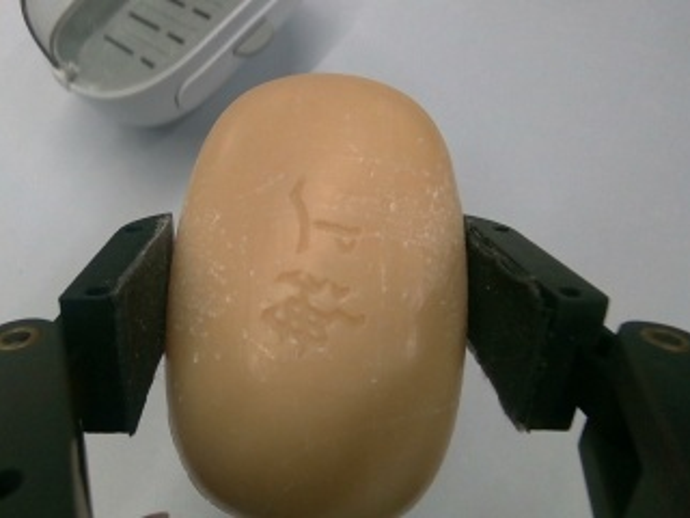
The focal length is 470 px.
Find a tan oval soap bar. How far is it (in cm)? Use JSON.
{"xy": [318, 296], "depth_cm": 7.4}
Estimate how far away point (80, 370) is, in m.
0.07
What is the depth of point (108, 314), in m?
0.07
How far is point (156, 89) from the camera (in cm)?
19.7
